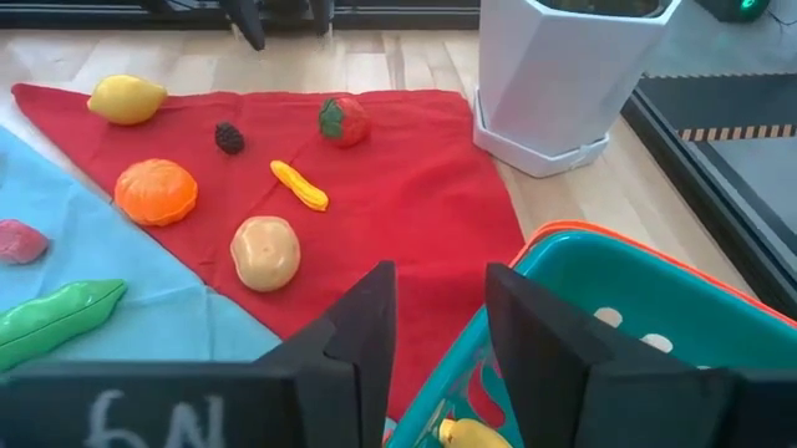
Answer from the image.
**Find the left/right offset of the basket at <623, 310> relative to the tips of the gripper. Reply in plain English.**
Estimate: 11.2 centimeters to the right.

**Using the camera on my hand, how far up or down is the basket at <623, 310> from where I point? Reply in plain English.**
Looks like 6.6 centimeters down.

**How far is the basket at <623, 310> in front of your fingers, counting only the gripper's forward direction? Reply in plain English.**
It's 9.2 centimeters.

